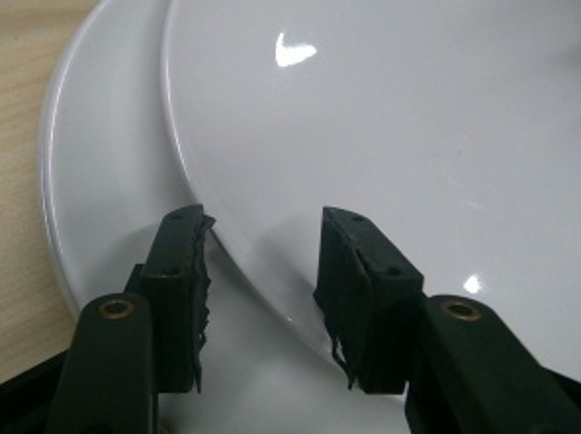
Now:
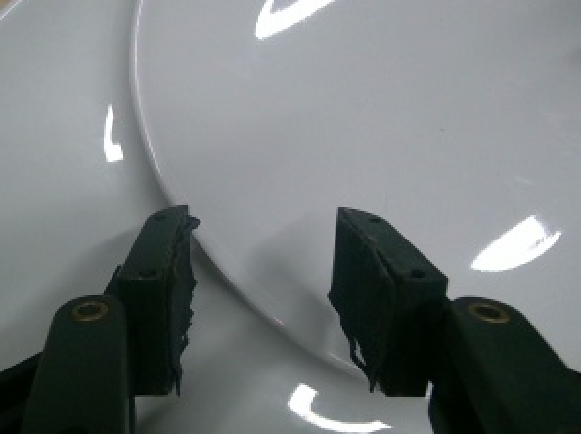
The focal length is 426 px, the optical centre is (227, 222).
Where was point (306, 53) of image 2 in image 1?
[365, 46]
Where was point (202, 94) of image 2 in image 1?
[270, 82]
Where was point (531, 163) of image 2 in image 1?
out of view
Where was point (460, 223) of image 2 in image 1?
[509, 210]
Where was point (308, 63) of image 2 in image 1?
[367, 55]
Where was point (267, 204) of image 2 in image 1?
[328, 184]
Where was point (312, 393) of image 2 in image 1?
hidden
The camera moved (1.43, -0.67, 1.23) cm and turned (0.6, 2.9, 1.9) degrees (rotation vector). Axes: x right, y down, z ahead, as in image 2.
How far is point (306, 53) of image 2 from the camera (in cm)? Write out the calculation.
In image 1: (365, 46)
Lens distortion: small
With the camera's turn undone = (365, 46) rotated by (-0.6, -2.9, -1.9) degrees = (335, 50)
Shift in x = 335 - 306 = 29 px
Pixels from centre = 335 - 227 = 108 px
Depth = (focal length * move right - pixels from centre * move ahead) / shift = (426 * 1.43 - 108 * 1.23) / 29 = (609.18 - 132.84) / 29 = 476.34 / 29 = 16.4 cm
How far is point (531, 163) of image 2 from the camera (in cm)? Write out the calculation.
In image 1: out of view, so can't triangulate
Depth ~ 16.7 cm
